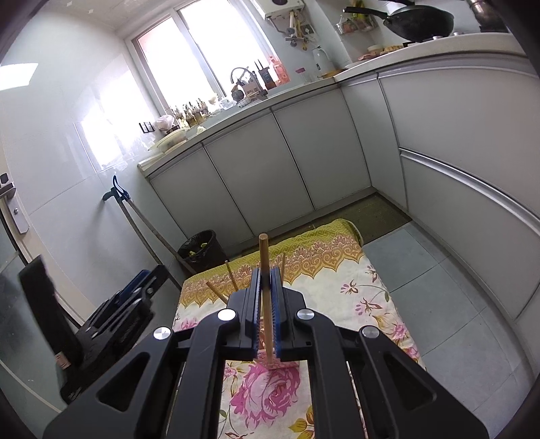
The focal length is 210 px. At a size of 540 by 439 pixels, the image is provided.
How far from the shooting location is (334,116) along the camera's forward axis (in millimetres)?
975

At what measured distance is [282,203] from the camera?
1.205 metres

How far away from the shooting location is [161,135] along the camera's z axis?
1.416m

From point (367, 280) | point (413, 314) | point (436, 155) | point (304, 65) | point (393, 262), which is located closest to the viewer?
point (367, 280)

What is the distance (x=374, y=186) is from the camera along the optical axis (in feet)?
3.871

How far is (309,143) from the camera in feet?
3.429

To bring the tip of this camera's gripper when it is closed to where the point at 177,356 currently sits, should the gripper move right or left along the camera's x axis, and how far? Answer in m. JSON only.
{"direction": "left", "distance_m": 0.037}

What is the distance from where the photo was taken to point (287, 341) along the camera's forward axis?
0.071m

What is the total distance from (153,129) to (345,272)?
62.59 inches

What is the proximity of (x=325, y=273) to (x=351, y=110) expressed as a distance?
90.1 centimetres

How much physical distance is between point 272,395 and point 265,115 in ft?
3.623

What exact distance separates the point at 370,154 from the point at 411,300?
779 mm

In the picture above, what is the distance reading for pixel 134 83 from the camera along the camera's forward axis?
1.219 meters

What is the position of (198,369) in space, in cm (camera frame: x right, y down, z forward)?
(-2.2, 4.8, 5.3)

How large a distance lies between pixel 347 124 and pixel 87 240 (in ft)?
4.385

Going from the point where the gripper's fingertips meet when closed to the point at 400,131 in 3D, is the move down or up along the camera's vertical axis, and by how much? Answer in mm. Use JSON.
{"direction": "up", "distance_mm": 389}

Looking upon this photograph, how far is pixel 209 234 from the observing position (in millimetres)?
1156

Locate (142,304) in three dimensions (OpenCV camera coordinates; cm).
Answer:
(-9.7, 6.3, 13.2)

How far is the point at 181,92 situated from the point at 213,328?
191.9 centimetres

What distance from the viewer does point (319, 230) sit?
2.130 ft

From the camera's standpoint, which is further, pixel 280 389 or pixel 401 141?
pixel 401 141

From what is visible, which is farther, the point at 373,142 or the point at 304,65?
the point at 304,65

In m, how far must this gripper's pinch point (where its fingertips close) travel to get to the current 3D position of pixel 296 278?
0.429

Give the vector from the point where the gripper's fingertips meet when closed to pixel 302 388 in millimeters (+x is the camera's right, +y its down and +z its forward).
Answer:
(66, 264, 157)

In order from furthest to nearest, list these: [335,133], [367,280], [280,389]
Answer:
[335,133]
[367,280]
[280,389]

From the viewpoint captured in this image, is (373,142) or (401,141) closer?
(401,141)

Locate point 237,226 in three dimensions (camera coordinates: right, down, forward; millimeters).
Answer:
(-177, 17, 1255)
